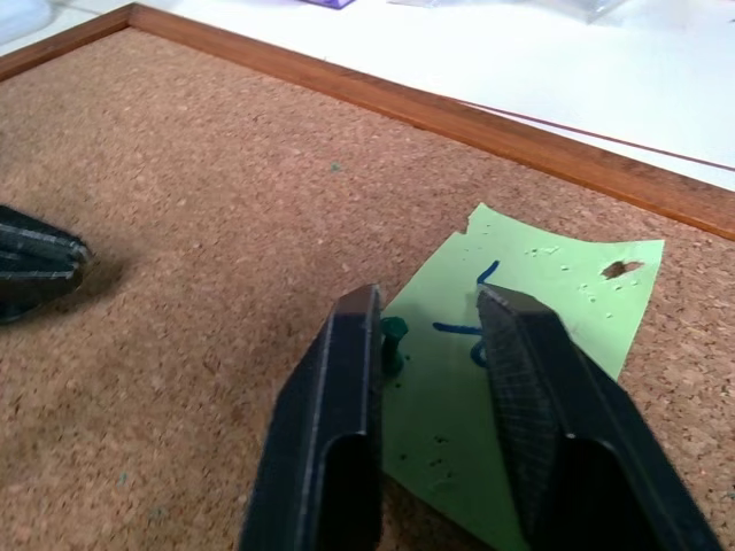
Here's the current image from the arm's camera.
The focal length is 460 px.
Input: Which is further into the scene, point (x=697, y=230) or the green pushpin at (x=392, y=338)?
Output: point (x=697, y=230)
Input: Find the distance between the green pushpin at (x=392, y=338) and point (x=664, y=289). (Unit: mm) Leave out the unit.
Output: 70
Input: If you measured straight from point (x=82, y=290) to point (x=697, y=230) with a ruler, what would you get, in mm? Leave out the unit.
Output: 169
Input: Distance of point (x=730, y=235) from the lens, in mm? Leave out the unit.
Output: 120
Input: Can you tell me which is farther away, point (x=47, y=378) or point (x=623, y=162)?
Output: point (x=623, y=162)
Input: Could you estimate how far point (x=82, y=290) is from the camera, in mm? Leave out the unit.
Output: 120
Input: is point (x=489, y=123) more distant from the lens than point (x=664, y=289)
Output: yes
